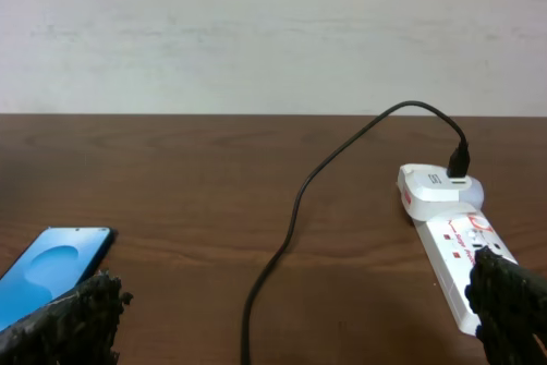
Q: Going 7cm along the direction the fingers point: short of the phone at pixel 33,283 still? If it isn't there, say "absent".
A: yes
